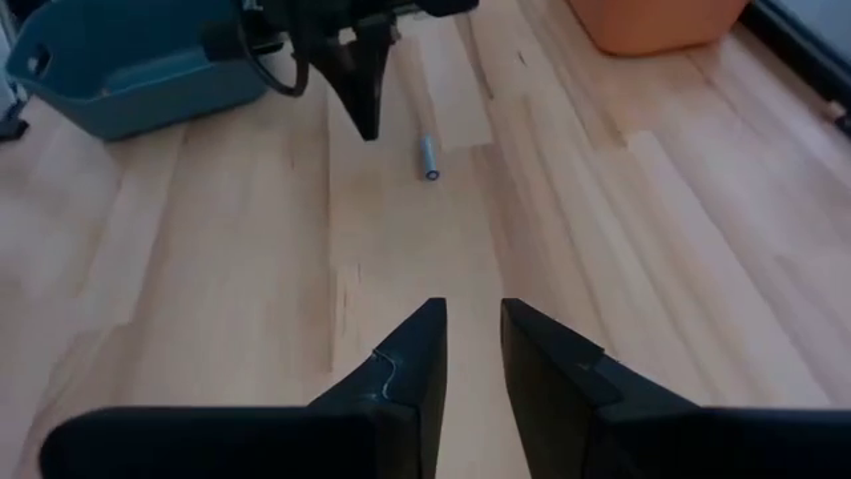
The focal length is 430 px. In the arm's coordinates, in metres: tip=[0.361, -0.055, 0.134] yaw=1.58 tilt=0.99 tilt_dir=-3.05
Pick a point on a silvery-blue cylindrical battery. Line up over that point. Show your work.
Silvery-blue cylindrical battery: at (427, 145)
Going straight down, the gripper lands at: (484, 439)
Gap right in the image ≈ -0.030 m
Gap up in the image ≈ 0.218 m
Image right, in the arm's axes = (cos(yaw), sin(yaw)) = (cos(1.58), sin(1.58)) = (-0.009, 1.000)
Image up, in the arm's axes = (-sin(yaw), cos(yaw)) = (-1.000, -0.009)
Move = gap right × image right + gap up × image up = -0.030 × (-0.009, 1.000) + 0.218 × (-1.000, -0.009) = (-0.218, -0.032) m
Target = tip + move = (0.361, -0.055) + (-0.218, -0.032) = (0.143, -0.087) m
Length of the move = √((-0.218)² + (-0.032)²) = 0.220 m
Lined up to begin with (within 0.02 m)? 0.220 ≥ 0.02, so no
